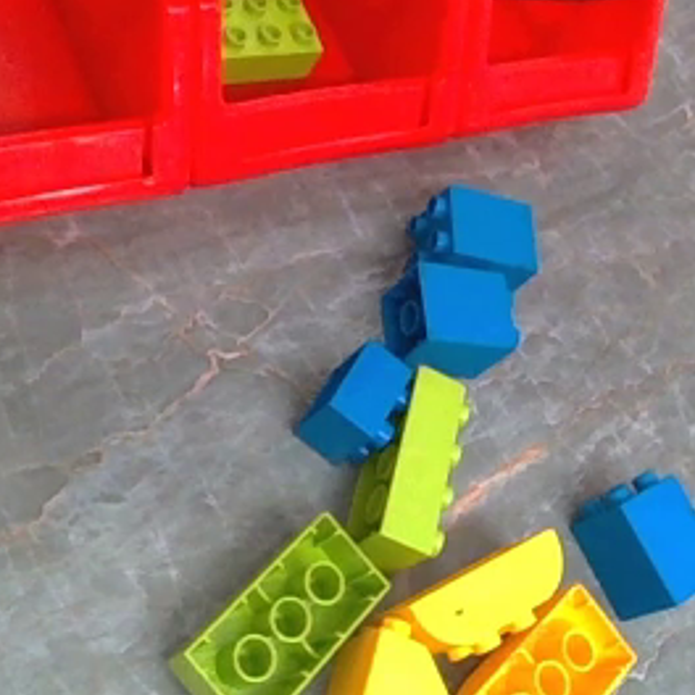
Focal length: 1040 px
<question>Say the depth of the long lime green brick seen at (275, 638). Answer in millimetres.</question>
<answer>306 mm</answer>
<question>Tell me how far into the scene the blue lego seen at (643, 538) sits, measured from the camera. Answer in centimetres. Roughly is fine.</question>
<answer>37 cm</answer>
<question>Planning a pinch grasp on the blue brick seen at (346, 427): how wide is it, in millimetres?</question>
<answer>29 mm</answer>
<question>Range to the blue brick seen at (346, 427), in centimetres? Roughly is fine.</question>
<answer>34 cm</answer>
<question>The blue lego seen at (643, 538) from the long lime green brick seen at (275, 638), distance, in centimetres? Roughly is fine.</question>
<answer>14 cm</answer>
